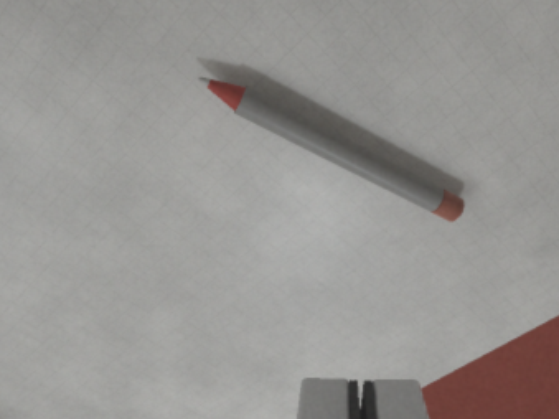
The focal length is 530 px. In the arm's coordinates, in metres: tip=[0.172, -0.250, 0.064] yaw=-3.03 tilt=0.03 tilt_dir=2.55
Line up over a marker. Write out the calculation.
Marker: pixel (335, 149)
Where the gripper would land: (332, 122)
Offset right in the picture ≈ 0.001 m
Offset up in the picture ≈ -0.006 m
Picture right, in the arm's axes = (cos(yaw), sin(yaw)) = (cos(-3.03), sin(-3.03)) = (-0.994, -0.111)
Picture up, in the arm's axes = (-sin(yaw), cos(yaw)) = (0.111, -0.994)
Move = offset right · picture right + offset up · picture up = 0.001 · (-0.994, -0.111) + (-0.006) · (0.111, -0.994) = (-0.002, 0.006) m
Goal = tip + move = (0.172, -0.250) + (-0.002, 0.006) = (0.170, -0.244) m
Distance to move = √((-0.002)² + 0.006²) = 0.006 m
Lined up already (within 0.02 m)? 0.006 < 0.02, so yes
